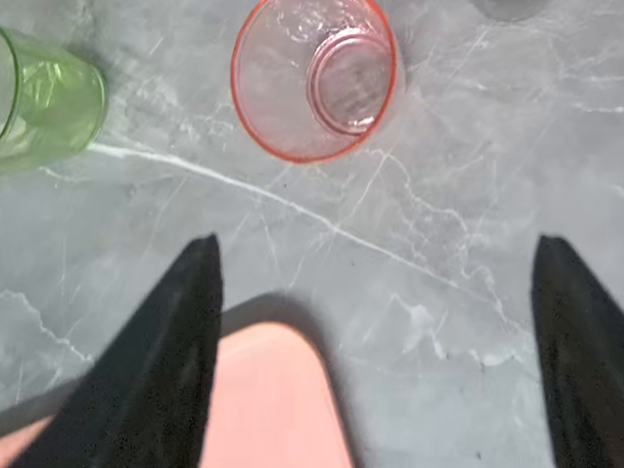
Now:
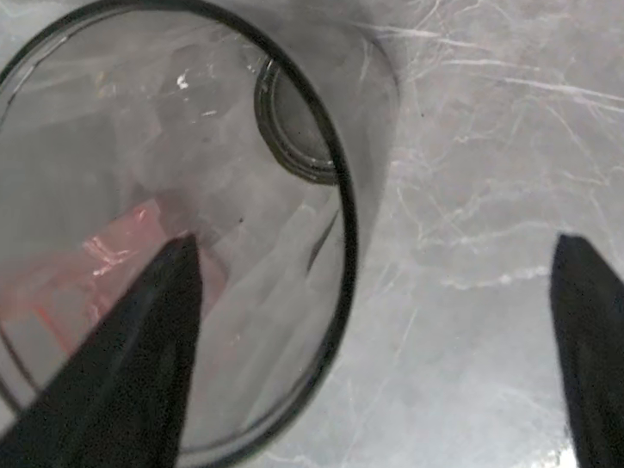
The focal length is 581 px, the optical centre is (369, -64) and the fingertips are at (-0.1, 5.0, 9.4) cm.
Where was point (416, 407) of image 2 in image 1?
[542, 186]
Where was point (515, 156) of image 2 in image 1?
out of view
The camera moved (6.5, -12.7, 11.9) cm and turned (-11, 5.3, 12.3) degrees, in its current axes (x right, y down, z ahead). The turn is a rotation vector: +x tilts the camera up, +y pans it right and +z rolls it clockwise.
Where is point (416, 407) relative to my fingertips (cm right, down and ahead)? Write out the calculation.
Match in image 1: (542, 186)
Lens distortion: small
Corrected for the turn = (542, 186) rotated by (11, -5.3, -12.3) degrees = (511, 26)
Shift in y = 26 - 407 = -381 px
Pixels from centre = 26 - (-64) = 90 px
Depth = (focal length * move down - pixels from centre * move ahead) / shift = (581 * (-12.7) - 90 * 11.9) / (-381) = (-7378.7 - 1071) / (-381) = -8449.7 / (-381) = 22.2 cm
Right of the camera: about 1.7 cm
Down from the camera: about 17.0 cm
From the fingertips = (right, down, depth) - fingertips = (1.7, 17.0, 22.2) - (-0.1, 5.0, 9.4) = (1.8, 12.0, 12.8) cm
Between the fingers? no
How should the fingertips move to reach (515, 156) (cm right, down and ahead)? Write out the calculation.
Match in image 1: out of view, so can't triangulate
Depth by eye: about 22.9 cm
Right of the camera: about 5.8 cm
Down from the camera: about 8.1 cm
From the fingertips = (right, down, depth) - fingertips = (5.8, 8.1, 22.9) - (-0.1, 5.0, 9.4) = (5.9, 3.1, 13.5) cm
Between the fingers? no
